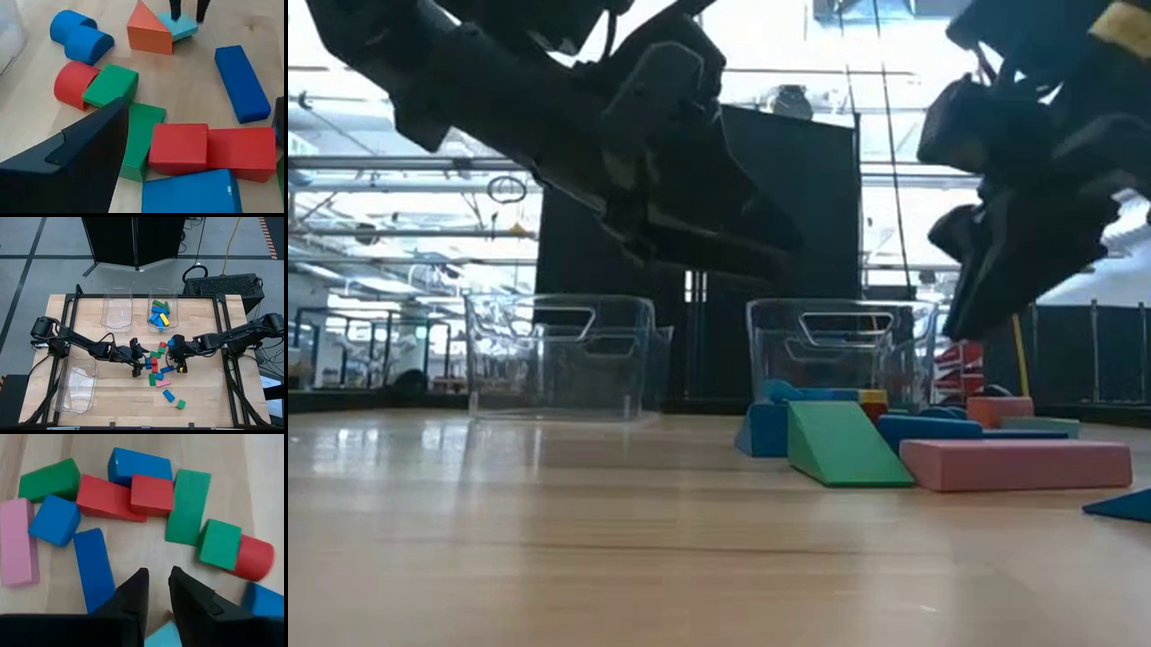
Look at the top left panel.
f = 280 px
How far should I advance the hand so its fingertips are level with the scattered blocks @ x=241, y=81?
112mm
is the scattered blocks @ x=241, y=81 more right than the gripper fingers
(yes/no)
yes
